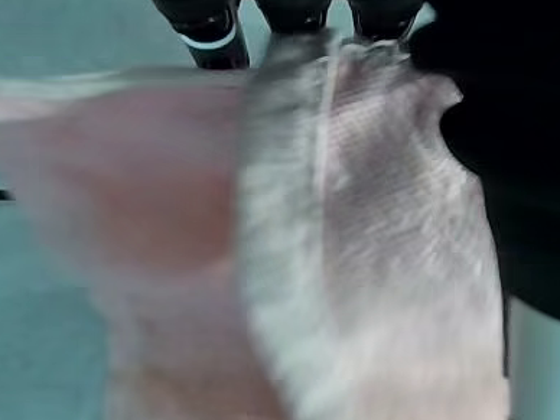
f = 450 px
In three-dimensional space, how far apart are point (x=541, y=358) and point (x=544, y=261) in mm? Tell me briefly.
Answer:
24 millimetres
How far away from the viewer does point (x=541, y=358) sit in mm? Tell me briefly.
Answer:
Around 85 millimetres.
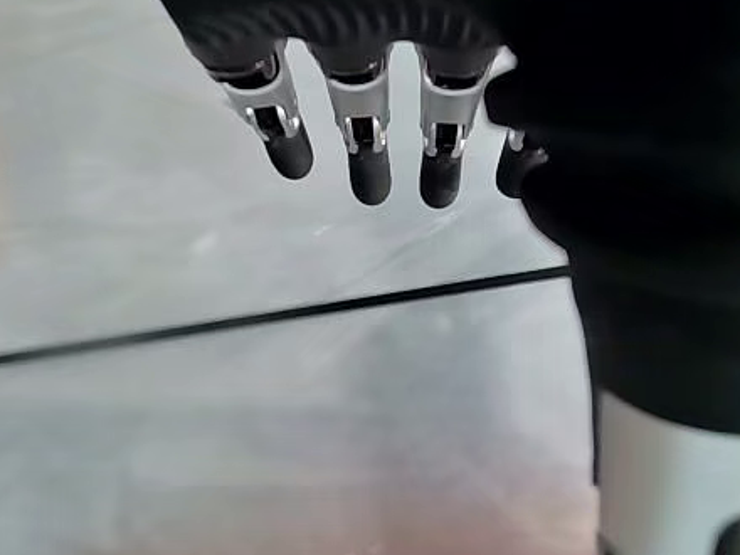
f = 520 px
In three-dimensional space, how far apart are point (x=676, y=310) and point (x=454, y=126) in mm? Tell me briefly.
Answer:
103 millimetres
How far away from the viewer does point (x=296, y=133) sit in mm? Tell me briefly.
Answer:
Around 157 millimetres.
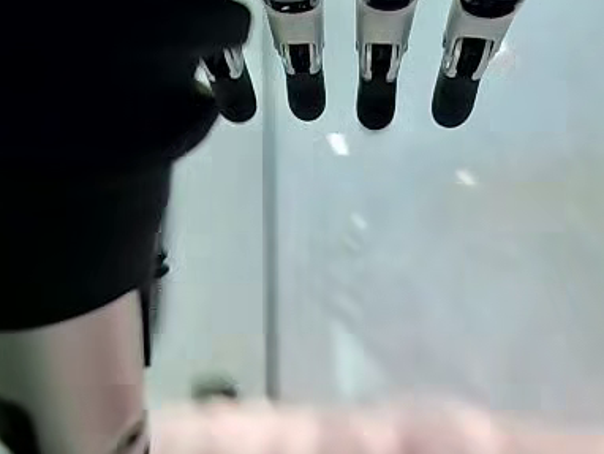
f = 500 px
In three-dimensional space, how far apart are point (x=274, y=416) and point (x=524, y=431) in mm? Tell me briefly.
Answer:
124 millimetres
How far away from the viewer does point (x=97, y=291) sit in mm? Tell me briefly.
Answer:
Around 68 millimetres.
